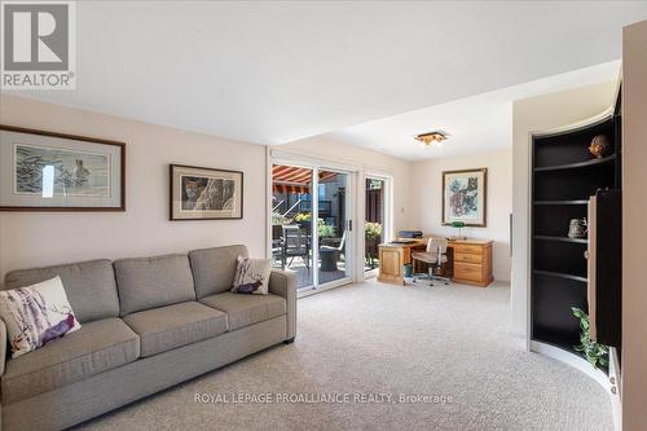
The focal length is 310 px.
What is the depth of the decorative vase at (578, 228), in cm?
251.6
